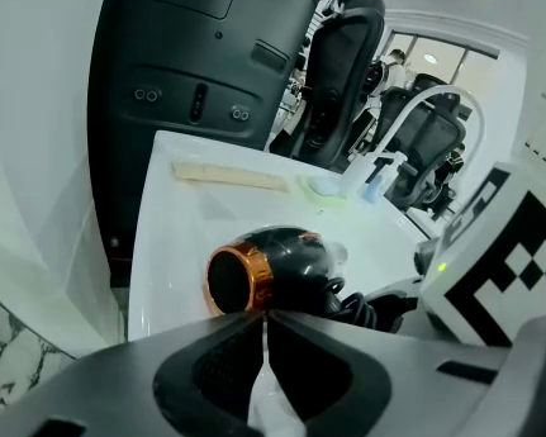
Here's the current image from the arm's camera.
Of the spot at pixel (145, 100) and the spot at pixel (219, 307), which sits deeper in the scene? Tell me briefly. The more distant is the spot at pixel (145, 100).
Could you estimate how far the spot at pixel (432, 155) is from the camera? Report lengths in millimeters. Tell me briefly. 936 mm from the camera.
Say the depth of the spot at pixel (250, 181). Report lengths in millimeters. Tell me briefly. It's about 322 mm away.
